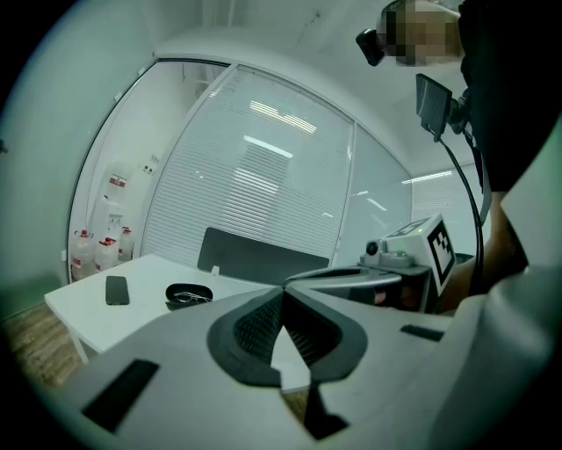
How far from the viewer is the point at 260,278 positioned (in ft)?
2.336

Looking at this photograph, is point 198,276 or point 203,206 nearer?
point 198,276

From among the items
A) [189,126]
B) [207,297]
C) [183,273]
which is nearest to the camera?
[207,297]

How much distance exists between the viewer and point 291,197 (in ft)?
2.668

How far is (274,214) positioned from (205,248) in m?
0.419

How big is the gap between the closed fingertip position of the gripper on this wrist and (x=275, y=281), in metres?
0.692

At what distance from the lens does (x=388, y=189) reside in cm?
117.7

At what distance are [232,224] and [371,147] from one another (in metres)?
1.529

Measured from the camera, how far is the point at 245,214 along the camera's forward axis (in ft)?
2.374

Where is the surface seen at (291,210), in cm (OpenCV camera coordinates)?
(6.3, -8.5, 81.1)

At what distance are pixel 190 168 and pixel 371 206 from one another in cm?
139.0

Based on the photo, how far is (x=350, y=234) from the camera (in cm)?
96.1

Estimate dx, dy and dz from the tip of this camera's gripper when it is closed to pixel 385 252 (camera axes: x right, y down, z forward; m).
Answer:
(0.111, -0.021, 0.017)

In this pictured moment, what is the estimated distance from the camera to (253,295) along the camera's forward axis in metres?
0.090

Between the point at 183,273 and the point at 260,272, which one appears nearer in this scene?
the point at 183,273

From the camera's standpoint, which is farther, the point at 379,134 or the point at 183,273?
the point at 379,134

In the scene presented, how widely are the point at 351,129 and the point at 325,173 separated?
2.214 feet

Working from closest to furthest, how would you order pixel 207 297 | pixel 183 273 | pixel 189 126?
1. pixel 207 297
2. pixel 183 273
3. pixel 189 126

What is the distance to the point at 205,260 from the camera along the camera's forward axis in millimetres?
621

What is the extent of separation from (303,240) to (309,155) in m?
0.598

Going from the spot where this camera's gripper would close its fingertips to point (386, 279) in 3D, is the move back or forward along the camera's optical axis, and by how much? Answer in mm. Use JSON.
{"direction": "back", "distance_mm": 25}

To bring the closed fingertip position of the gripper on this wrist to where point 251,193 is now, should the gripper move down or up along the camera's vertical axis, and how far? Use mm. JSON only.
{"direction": "up", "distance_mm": 227}

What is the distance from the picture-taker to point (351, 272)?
13.8 cm

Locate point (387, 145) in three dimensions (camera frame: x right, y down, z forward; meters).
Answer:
(1.308, -0.974, 1.234)

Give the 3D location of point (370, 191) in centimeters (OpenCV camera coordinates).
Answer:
(80.5, -30.1, 106.0)

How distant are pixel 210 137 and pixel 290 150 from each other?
1.691 feet

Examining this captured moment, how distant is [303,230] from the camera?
832mm
